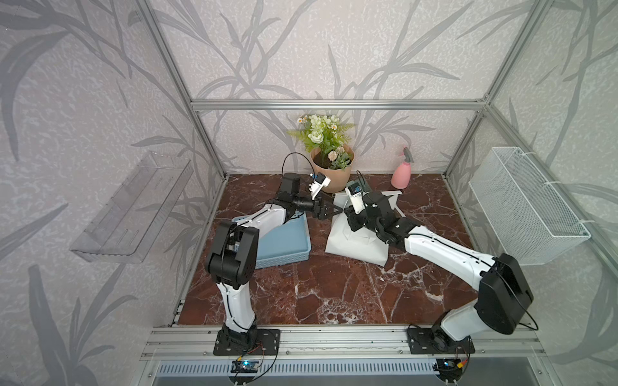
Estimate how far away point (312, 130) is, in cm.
94.4
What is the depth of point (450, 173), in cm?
124.3
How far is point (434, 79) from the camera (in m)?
0.915
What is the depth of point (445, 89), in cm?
94.2
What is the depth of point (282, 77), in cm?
90.4
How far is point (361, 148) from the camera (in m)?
1.166
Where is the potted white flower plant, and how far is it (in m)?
(326, 137), 0.943 m
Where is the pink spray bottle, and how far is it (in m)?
(401, 179), 1.146 m
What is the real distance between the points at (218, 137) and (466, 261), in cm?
107.6
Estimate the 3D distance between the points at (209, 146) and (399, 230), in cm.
93.5
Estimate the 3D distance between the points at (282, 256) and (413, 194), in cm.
69.5
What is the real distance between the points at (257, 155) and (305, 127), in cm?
36.2
